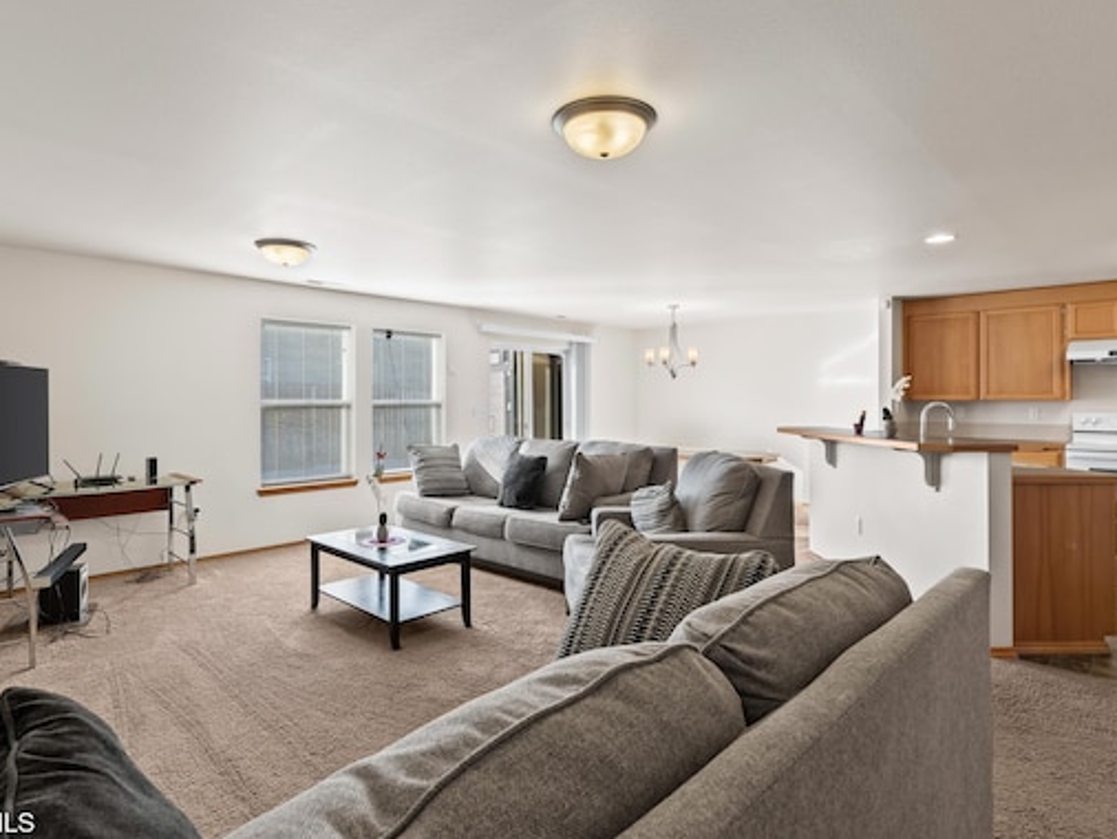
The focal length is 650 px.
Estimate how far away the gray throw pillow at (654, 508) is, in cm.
363.4
